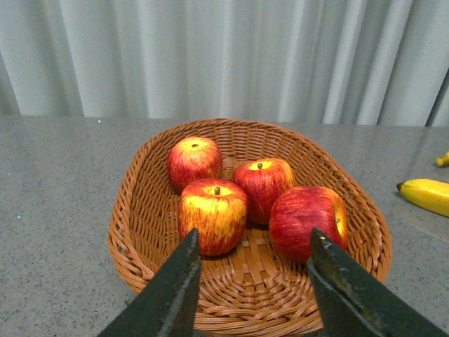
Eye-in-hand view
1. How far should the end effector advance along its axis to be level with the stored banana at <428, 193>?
22.6 centimetres
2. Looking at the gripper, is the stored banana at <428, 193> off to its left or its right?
right
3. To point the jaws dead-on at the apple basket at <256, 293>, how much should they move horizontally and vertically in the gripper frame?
right: 1.9 centimetres, then down: 14.0 centimetres
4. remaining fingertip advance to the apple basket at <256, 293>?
7.9 centimetres
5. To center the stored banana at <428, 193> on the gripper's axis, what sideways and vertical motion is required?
right: 26.1 centimetres, then down: 13.8 centimetres
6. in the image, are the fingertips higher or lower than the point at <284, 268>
higher
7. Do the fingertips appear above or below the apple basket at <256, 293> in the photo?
above
